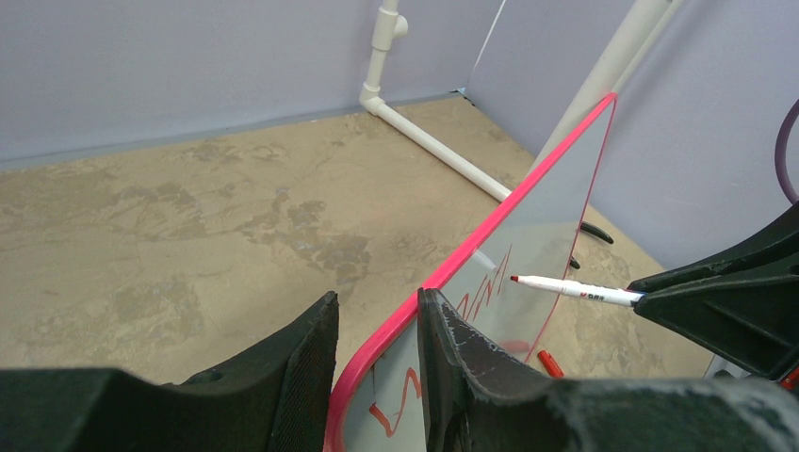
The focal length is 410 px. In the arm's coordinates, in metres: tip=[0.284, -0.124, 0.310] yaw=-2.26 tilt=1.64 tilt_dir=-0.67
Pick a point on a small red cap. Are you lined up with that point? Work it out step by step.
Small red cap: pixel (549, 363)
Spot straight below the gripper: below the image
Gap right in the image ≈ 0.286 m
Gap up in the image ≈ 0.161 m
Image right, in the arm's axes = (cos(yaw), sin(yaw)) = (cos(-2.26), sin(-2.26)) = (-0.636, -0.772)
Image up, in the arm's axes = (-sin(yaw), cos(yaw)) = (0.772, -0.636)
Move = gap right × image right + gap up × image up = 0.286 × (-0.636, -0.772) + 0.161 × (0.772, -0.636) = (-0.058, -0.323) m
Goal = tip + move = (0.284, -0.124) + (-0.058, -0.323) = (0.226, -0.447) m
Distance to move = √((-0.058)² + (-0.323)²) = 0.328 m
Lined up (within 0.02 m)? 0.328 ≥ 0.02, so no
